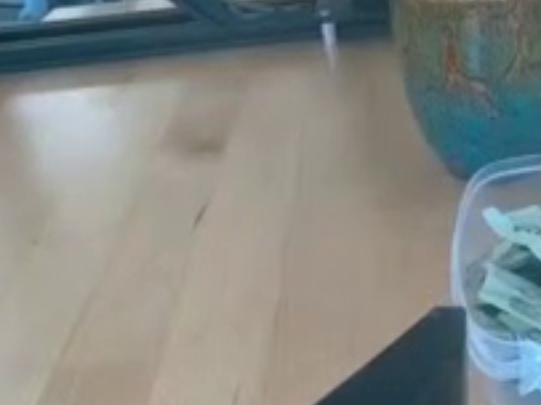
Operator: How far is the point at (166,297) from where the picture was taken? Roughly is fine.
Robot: approx. 44 cm
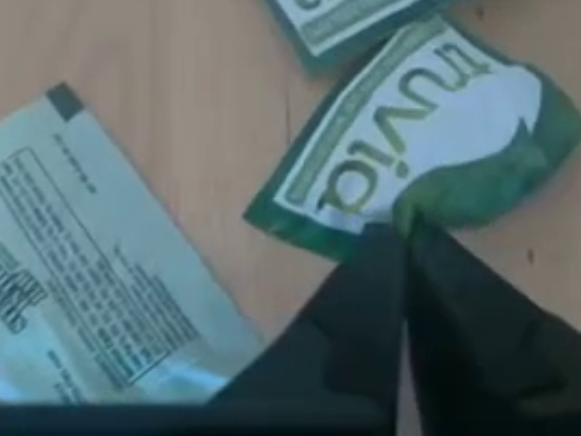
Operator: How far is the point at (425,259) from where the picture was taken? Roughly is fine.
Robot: approx. 9 cm
